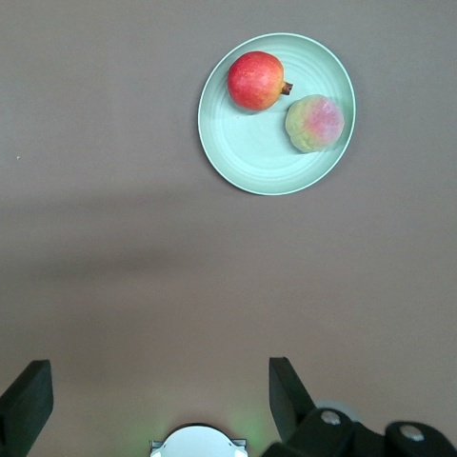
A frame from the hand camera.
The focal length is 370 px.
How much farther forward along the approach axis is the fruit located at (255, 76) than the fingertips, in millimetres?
334 mm.
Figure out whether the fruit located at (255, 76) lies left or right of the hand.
Right.
